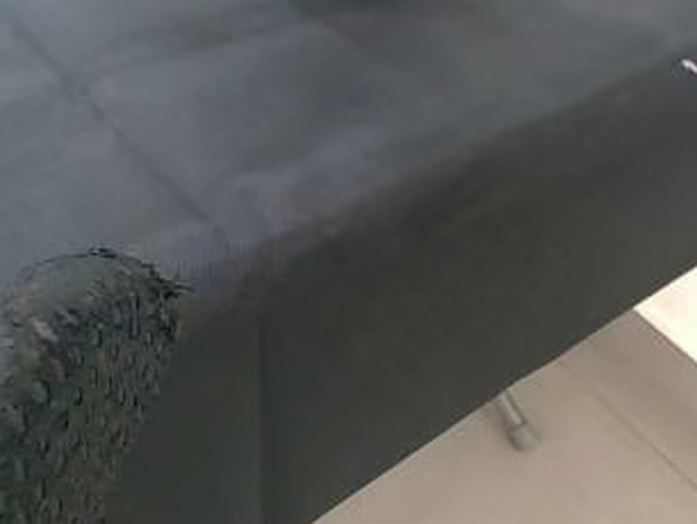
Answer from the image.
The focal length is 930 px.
> is the camera less than 50 cm away from the point at (x=301, y=39)
yep
> closest to cam between the point at (x=5, y=333) and the point at (x=149, y=33)?
Closer: the point at (x=5, y=333)
> The point at (x=556, y=233) — depth (centimeters)? No need to be exact.
25 cm.
> What's the range from the camera to the point at (x=356, y=183) (centimeters)? No need to be exact.
I'd say 21 cm.
